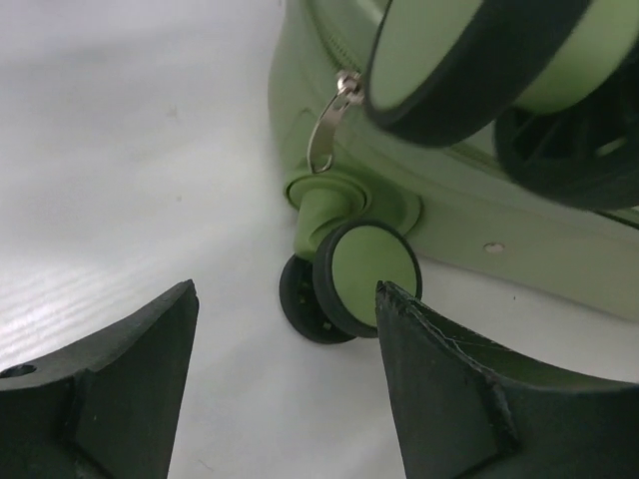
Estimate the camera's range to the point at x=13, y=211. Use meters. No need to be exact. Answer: 0.20 meters
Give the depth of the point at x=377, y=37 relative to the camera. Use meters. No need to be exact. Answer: 0.10 meters
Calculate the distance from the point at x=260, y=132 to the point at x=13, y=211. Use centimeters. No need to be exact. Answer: 14 centimeters
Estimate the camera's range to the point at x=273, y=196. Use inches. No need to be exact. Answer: 10 inches
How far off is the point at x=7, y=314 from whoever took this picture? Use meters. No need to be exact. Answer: 0.18 meters
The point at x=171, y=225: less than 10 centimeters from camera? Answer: No
